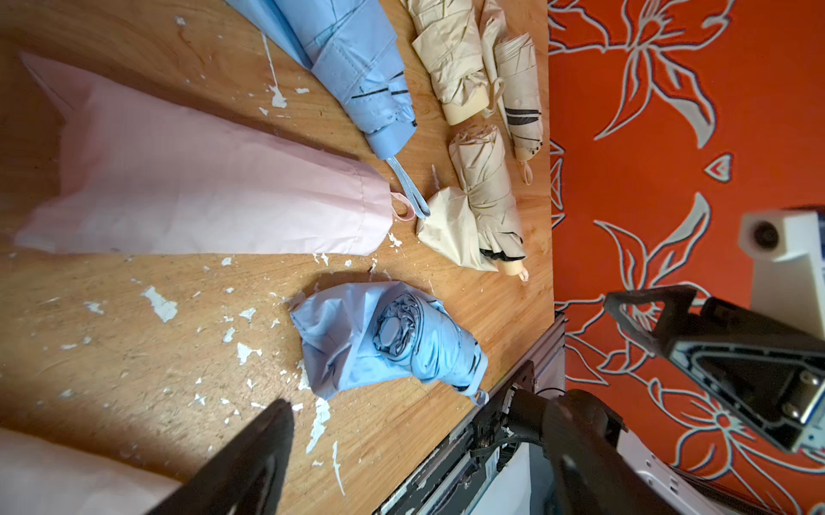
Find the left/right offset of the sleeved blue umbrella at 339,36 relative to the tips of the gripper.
2.0 inches left
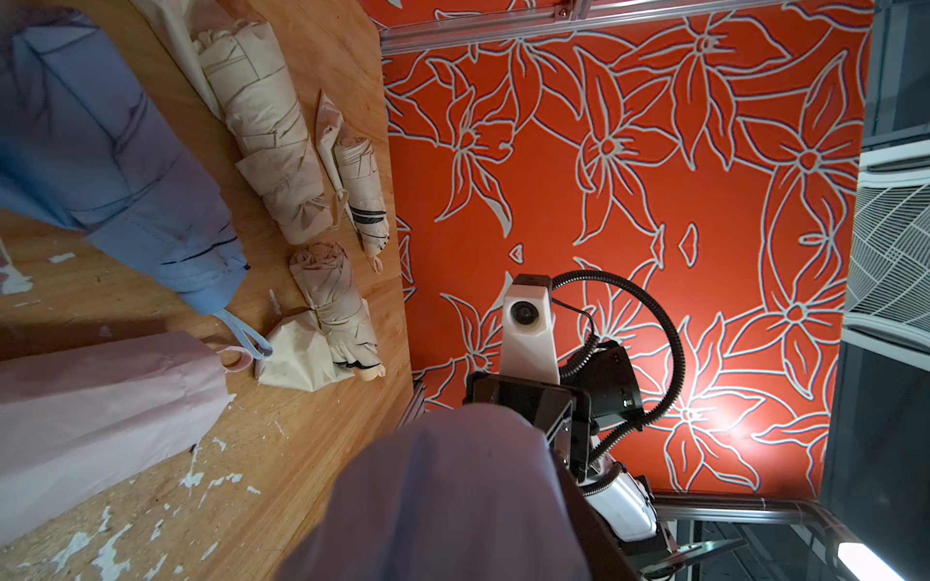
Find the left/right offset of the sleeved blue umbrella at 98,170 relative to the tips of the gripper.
7.1 inches left
